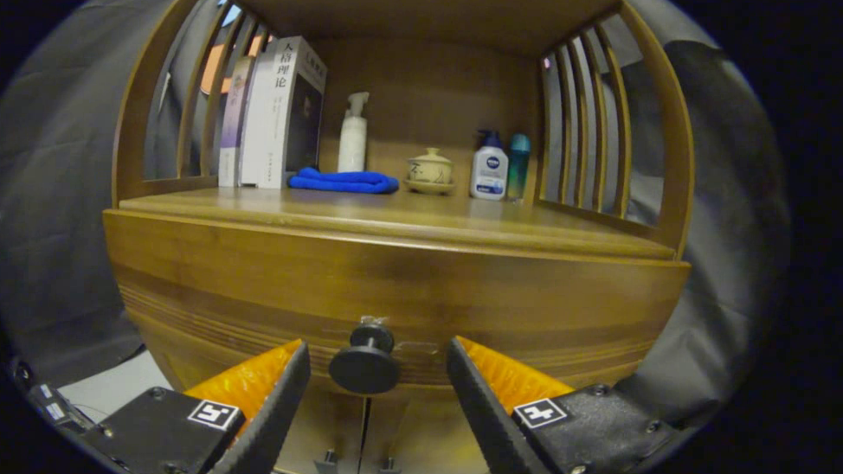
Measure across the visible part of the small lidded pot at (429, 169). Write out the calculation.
Actual size ≈ 6.9 cm
Edges: (408, 168), (452, 173)
Size in the image = √((452 − 408)² + (173 − 168)²) = 44 px
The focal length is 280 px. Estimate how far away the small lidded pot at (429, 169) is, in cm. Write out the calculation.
Depth = focal length × actual size / size in the image = 280 × 6.9 / 44 = 43.9 cm
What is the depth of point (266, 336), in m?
0.18
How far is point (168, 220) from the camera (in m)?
0.17
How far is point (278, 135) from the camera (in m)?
0.33
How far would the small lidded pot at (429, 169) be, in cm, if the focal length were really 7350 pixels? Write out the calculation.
Depth = focal length × actual size / size in the image = 7350 × 6.9 / 44 = 1152.6 cm
